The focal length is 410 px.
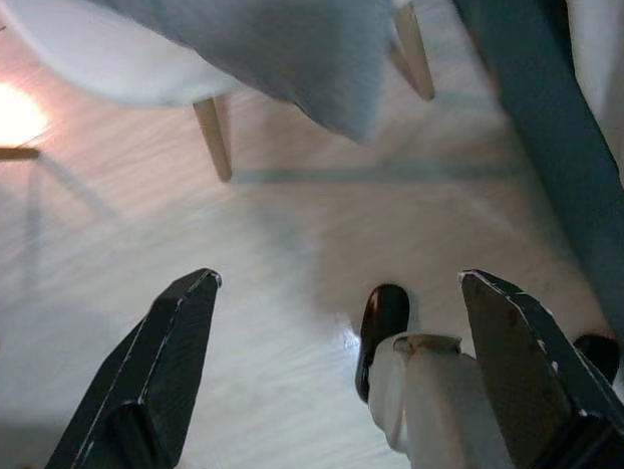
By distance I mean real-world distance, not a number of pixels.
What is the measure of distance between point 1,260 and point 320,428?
63.2 centimetres

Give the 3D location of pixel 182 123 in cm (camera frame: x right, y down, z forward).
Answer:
(-22.0, -18.9, 69.2)

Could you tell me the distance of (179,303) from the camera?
0.277 ft

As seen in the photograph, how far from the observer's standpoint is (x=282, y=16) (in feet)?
0.739

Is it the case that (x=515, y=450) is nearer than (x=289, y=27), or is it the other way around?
(x=515, y=450)

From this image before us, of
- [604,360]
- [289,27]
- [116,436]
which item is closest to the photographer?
[116,436]

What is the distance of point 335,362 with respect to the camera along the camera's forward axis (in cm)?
67.0

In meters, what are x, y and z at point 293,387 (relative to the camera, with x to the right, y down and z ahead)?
(-0.031, 0.252, 0.676)

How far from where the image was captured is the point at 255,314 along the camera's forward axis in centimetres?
68.2

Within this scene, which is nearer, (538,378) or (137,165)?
(538,378)

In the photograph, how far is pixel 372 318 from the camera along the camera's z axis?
634mm

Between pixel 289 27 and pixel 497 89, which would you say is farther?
pixel 497 89

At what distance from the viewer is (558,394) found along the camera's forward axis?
0.226 ft

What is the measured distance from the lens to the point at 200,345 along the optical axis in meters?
0.096

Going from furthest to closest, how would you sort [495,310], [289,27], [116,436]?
[289,27], [495,310], [116,436]

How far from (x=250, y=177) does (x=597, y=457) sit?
2.103 ft

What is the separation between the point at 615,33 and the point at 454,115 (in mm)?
310

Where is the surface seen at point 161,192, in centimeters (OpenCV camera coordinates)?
(-25.7, -7.2, 69.6)

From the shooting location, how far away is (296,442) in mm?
676

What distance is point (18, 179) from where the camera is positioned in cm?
72.4

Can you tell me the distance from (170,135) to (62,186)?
21.5cm

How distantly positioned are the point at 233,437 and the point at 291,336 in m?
0.198

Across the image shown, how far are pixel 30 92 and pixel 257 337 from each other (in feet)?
1.951
